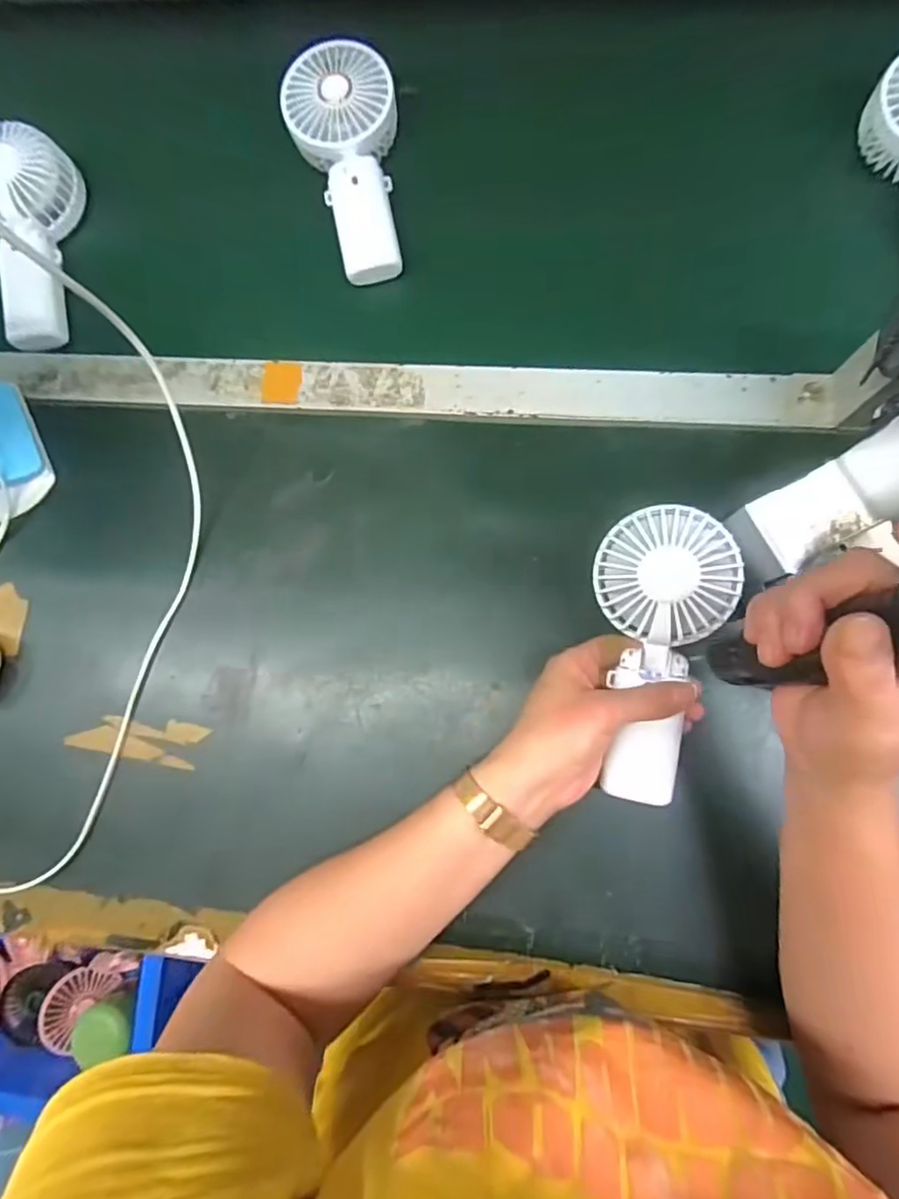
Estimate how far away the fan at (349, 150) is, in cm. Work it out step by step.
Edge pixels: (328, 40), (364, 286)
Actual size ≈ 19.6 cm
Size in the image = √((364 − 328)² + (286 − 40)²) = 249 px
Focal length ≈ 600 px
Depth = focal length × actual size / size in the image = 600 × 19.6 / 249 = 47.2 cm
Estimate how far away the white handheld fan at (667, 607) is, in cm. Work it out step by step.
Edge pixels: (664, 504), (664, 806)
Actual size ≈ 18.8 cm
Size in the image = 806 − 504 = 302 px
Depth = focal length × actual size / size in the image = 600 × 18.8 / 302 = 37.4 cm
